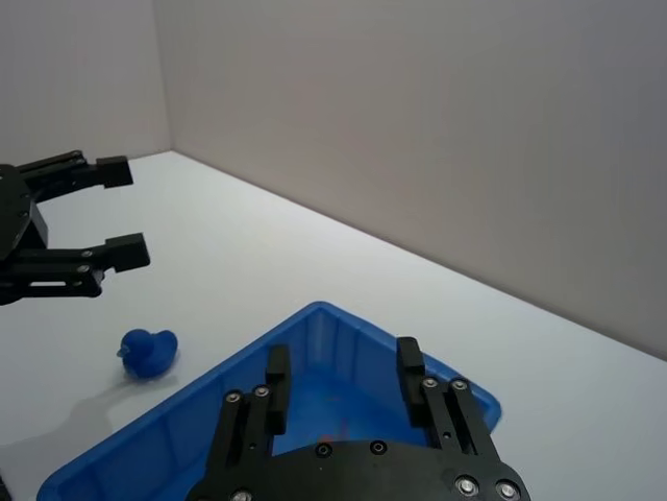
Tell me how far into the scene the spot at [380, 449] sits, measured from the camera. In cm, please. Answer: 11.3 cm.
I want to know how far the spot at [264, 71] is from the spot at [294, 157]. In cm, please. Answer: 14.3 cm.
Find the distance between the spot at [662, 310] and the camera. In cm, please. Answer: 42.2 cm.
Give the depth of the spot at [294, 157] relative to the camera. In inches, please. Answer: 27.2 in.
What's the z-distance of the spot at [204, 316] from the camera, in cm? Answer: 46.3 cm.
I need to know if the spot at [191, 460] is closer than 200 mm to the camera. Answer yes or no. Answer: No.
